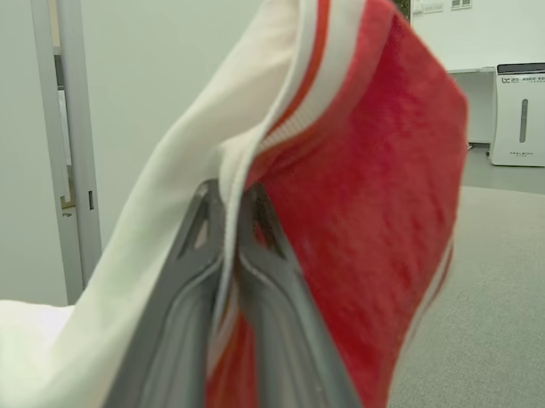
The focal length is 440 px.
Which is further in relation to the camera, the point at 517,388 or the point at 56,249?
the point at 56,249

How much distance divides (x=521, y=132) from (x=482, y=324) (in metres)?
3.05

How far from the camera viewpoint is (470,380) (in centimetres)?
48.3

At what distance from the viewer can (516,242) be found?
33.54 inches

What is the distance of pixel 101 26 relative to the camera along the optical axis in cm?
71.6

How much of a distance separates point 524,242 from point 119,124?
77.3cm

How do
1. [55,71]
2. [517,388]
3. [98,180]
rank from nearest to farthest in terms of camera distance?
[517,388] → [55,71] → [98,180]

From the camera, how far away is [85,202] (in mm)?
746

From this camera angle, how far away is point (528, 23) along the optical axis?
336.4 centimetres

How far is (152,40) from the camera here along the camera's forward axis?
2.674ft

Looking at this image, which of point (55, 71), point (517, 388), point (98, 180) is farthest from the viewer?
point (98, 180)

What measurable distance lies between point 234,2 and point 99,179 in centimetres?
54.7

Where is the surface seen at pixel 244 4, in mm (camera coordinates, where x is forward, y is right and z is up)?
(1028, -65, 488)

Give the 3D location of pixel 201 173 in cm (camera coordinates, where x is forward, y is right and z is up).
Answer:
(10.0, -1.6, 0.7)

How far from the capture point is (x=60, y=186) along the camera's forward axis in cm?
70.1

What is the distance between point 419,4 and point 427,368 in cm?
388.6

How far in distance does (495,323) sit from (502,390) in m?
0.13

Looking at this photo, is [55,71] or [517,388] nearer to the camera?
[517,388]

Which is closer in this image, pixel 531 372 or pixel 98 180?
pixel 531 372

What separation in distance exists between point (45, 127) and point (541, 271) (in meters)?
0.82

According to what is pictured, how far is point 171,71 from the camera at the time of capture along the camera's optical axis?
0.87 metres

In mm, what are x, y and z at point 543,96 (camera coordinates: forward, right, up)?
(3081, 1814, 729)

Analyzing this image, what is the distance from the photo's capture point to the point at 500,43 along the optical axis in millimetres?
3501
